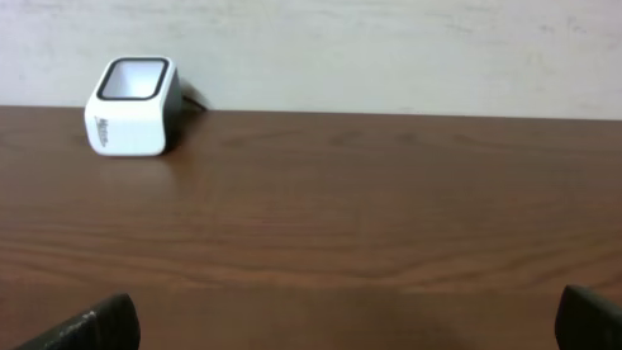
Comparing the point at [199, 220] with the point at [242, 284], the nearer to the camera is the point at [242, 284].
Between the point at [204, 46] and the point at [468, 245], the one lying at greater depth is the point at [204, 46].
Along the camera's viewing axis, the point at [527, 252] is 0.35 m out.
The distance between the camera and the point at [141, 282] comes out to 0.33 m.
